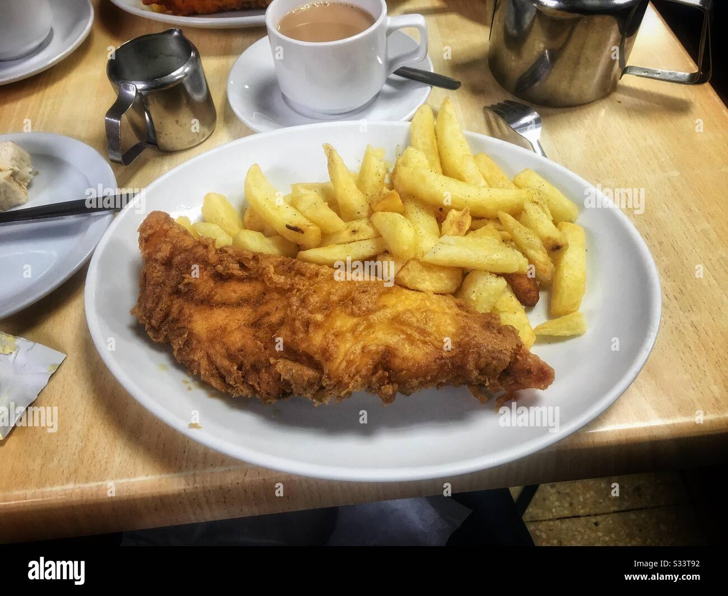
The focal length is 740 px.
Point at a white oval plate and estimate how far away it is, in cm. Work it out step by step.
Location: (418, 415)
Opposite edges: (86, 310), (649, 350)
Size in the image = √((649 - 86)² + (350 - 310)²) = 564 px
True size ≈ 28.6 cm
Distance from the camera = focal length · true size / size in the image = 740 · 28.6 / 564 = 37.5 cm
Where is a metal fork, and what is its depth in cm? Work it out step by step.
Location: (517, 123)
Opposite edges: (485, 106), (545, 154)
Size in the image = √((545 - 485)² + (154 - 106)²) = 77 px
True size ≈ 5.3 cm
Distance from the camera = focal length · true size / size in the image = 740 · 5.3 / 77 = 50.9 cm
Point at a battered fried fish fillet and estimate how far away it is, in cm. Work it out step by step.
Location: (312, 325)
Opposite edges: (140, 290), (551, 375)
Size in the image = √((551 - 140)² + (375 - 290)²) = 420 px
True size ≈ 20.8 cm
Distance from the camera = focal length · true size / size in the image = 740 · 20.8 / 420 = 36.6 cm
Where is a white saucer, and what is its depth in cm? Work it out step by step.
Location: (278, 113)
Opposite edges: (227, 93), (431, 89)
Size in the image = √((431 - 227)² + (93 - 89)²) = 204 px
True size ≈ 14.6 cm
Distance from the camera = focal length · true size / size in the image = 740 · 14.6 / 204 = 53.0 cm
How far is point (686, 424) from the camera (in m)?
0.375
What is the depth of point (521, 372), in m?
0.355
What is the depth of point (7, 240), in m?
0.458
